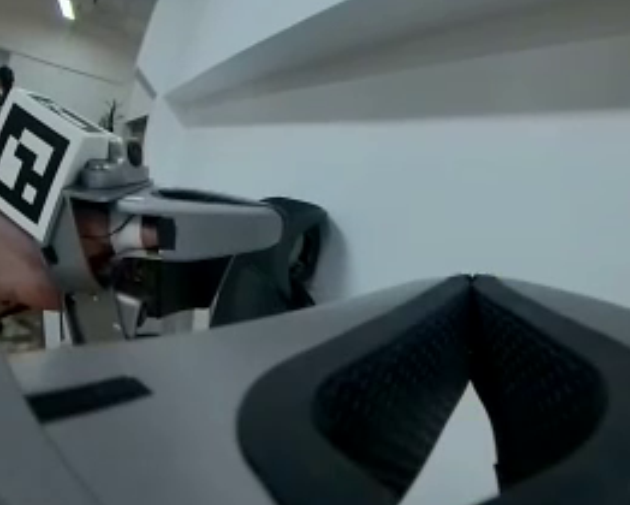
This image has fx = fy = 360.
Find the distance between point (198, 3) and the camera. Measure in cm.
roughly 172.6 cm
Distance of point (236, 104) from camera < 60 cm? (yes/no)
no
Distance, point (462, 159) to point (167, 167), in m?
roughly 2.173 m
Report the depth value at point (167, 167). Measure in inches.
roughly 91.3 in
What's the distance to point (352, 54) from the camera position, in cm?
roughly 71.9 cm
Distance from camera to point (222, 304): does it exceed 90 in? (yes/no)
no
